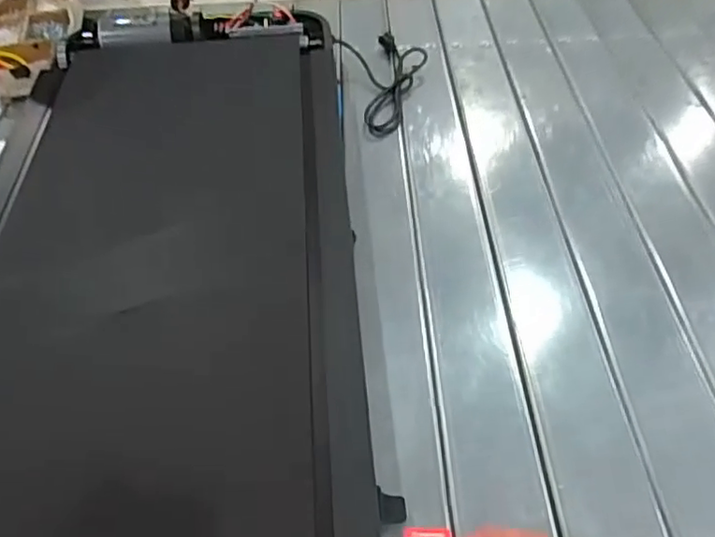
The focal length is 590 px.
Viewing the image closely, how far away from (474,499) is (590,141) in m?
0.664

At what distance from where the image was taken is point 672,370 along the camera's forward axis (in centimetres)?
68.2

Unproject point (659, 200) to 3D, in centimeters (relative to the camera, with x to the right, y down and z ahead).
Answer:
(43.1, -9.7, 86.4)

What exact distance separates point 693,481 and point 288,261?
480 mm

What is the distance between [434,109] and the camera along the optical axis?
1047 millimetres

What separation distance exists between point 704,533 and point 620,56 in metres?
0.885

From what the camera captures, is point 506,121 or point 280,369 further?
point 506,121

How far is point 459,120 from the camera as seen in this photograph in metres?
1.029

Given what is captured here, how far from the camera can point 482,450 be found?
61.2 cm

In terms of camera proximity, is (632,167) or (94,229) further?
(632,167)

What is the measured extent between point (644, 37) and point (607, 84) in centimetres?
18.3

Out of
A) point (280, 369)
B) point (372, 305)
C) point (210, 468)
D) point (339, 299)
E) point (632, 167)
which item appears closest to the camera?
point (210, 468)

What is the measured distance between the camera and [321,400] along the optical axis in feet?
1.912

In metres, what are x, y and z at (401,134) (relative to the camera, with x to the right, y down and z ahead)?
(0.072, -0.221, 0.998)

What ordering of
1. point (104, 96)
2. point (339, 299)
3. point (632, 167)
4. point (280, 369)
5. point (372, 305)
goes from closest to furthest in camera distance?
point (280, 369) → point (339, 299) → point (372, 305) → point (632, 167) → point (104, 96)

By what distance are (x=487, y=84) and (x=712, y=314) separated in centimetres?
57.0

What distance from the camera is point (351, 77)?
1118 mm

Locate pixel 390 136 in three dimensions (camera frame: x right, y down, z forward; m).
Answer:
(0.054, -0.218, 0.996)

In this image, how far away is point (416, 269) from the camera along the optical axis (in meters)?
0.790

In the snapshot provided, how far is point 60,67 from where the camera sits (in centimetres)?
103.1

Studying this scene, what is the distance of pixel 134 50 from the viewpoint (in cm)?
107.8

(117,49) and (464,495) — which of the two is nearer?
(464,495)

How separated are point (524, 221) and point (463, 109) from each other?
11.37 inches
